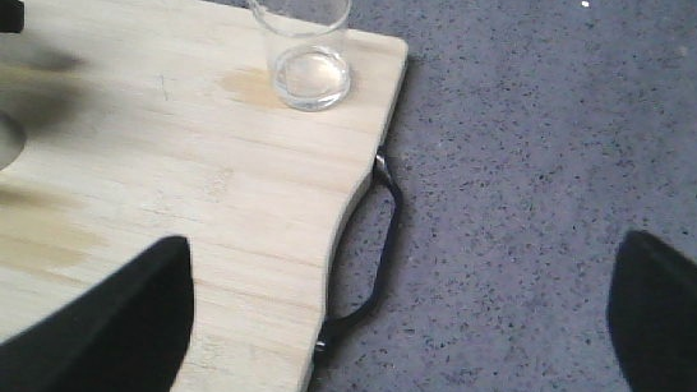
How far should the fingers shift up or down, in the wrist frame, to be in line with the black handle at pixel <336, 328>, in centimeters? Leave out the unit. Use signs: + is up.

-11.2

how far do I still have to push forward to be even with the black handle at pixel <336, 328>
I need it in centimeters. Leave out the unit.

12.0

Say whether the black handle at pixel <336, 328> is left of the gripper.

Yes

